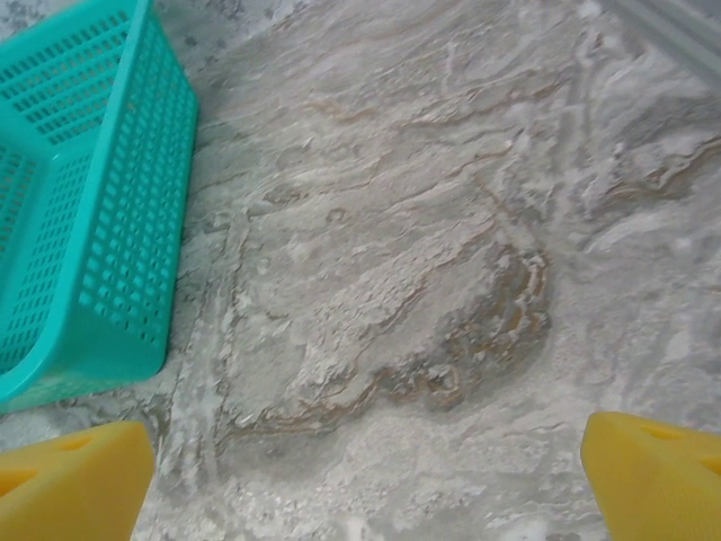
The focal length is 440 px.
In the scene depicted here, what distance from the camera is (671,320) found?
206mm

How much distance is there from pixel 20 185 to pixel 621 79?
53.7 cm

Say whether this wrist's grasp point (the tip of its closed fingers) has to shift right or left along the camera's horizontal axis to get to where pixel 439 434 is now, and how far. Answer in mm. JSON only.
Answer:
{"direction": "right", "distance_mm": 38}

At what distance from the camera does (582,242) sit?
238 millimetres

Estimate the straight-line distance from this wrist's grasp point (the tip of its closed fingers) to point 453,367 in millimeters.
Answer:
148

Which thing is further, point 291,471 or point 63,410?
point 63,410

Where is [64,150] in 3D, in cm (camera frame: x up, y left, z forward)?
(13.0, 32.2, 47.1)

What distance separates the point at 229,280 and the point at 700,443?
28.8 cm

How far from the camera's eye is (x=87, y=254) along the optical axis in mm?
221

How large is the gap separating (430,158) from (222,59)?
0.946ft

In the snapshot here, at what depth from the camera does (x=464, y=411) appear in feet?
0.73

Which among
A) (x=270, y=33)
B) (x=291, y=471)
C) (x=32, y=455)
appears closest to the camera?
(x=32, y=455)

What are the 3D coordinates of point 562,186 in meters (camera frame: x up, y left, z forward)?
(0.050, -0.118, 0.257)

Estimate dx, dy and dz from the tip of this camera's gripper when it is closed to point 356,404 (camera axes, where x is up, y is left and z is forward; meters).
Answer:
(-0.038, 0.004, 0.150)

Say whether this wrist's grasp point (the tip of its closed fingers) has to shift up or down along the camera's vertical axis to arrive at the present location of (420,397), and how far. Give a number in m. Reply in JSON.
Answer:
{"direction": "down", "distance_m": 0.031}

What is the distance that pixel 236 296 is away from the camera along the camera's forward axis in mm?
308

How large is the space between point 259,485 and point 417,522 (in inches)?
3.54

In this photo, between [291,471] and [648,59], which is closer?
[291,471]

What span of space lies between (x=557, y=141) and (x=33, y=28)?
45.0 cm

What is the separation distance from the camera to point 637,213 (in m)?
0.23

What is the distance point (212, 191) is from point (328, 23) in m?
0.20

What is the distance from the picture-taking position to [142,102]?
31.3 centimetres

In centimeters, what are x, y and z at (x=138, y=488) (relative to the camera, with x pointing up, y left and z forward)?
(-4.5, 4.6, 8.9)

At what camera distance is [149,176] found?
0.31 m

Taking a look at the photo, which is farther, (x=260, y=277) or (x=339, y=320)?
(x=260, y=277)

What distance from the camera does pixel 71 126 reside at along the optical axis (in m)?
0.45

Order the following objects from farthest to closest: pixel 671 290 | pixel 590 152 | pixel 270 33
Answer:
pixel 270 33, pixel 590 152, pixel 671 290
